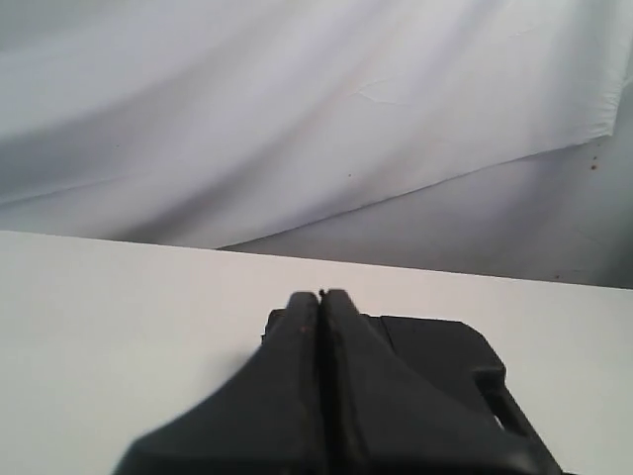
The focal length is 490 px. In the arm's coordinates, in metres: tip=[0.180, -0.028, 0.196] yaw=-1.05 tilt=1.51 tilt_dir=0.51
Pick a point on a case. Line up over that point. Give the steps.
Case: at (435, 356)
Where the gripper would land: below the picture
Error right in the picture ≈ 0.139 m
Error up in the picture ≈ 0.254 m
Picture right, in the arm's axes = (cos(yaw), sin(yaw)) = (cos(-1.05), sin(-1.05)) = (0.498, -0.867)
Picture up, in the arm's axes = (-sin(yaw), cos(yaw)) = (0.867, 0.498)
Move = error right * picture right + error up * picture up = 0.139 * (0.498, -0.867) + 0.254 * (0.867, 0.498) = (0.289, 0.006) m
Target = tip + move = (0.180, -0.028) + (0.289, 0.006) = (0.469, -0.022) m
Length of the move = sqrt(0.289^2 + 0.006^2) = 0.289 m
Lined up to begin with (within 0.02 m)? 0.289 >= 0.02, so no
